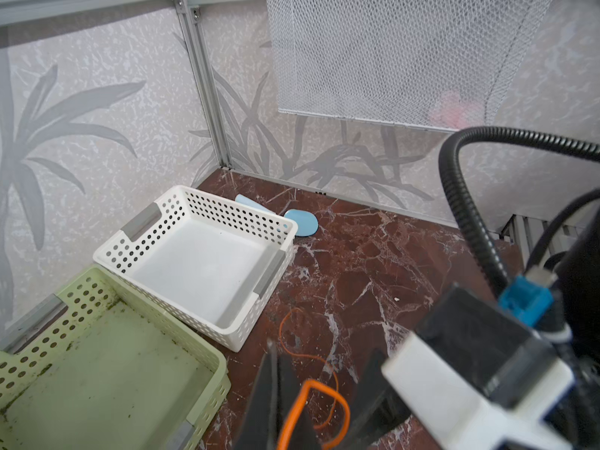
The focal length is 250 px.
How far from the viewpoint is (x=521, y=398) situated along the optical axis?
8.7cm

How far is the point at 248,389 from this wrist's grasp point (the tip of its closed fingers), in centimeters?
29.9

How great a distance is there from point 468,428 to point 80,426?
44.4cm

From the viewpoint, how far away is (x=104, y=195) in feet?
1.586

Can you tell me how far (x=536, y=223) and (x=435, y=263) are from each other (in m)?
0.237

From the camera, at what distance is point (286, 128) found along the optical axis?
2.096 ft

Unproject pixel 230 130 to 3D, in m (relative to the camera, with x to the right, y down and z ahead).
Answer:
(-0.203, -0.255, 0.713)

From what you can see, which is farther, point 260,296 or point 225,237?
point 225,237

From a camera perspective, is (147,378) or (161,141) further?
(161,141)

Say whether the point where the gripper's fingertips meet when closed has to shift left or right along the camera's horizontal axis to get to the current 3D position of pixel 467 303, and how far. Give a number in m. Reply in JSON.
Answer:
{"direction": "right", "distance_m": 0.069}

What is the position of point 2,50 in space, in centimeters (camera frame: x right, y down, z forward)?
(-41.3, -22.7, 31.2)

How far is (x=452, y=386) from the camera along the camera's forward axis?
0.290 ft

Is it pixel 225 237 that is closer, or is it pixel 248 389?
pixel 248 389

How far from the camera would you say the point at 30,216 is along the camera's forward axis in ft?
1.252

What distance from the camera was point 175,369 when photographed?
0.351 meters

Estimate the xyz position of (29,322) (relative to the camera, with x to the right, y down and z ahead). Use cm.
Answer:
(-38.1, 12.8, 32.2)

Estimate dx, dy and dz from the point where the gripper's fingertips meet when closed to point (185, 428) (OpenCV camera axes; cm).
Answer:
(-10.5, 13.9, 14.8)

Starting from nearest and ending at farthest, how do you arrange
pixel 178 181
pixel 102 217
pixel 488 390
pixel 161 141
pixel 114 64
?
pixel 488 390, pixel 114 64, pixel 102 217, pixel 161 141, pixel 178 181

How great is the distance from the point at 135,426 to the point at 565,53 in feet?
2.455

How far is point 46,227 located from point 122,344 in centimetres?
24.1

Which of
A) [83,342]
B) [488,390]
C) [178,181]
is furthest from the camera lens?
[178,181]

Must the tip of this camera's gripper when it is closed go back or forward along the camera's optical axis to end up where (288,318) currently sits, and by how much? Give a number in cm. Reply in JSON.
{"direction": "forward", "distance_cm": 31.3}

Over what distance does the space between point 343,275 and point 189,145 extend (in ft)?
1.668

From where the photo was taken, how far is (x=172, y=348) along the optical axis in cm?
37.1

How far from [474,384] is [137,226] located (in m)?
0.521

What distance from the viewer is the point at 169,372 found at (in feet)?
1.144

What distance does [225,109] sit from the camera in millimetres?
674
